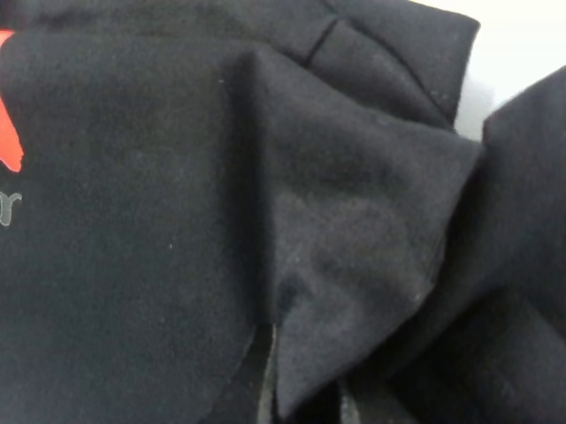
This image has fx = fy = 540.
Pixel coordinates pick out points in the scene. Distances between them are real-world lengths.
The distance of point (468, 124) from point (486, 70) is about 0.4in.
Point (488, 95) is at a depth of 3.9in.
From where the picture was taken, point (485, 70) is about 3.9in away.
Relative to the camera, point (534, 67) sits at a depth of 3.8in.
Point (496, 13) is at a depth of 3.8in.
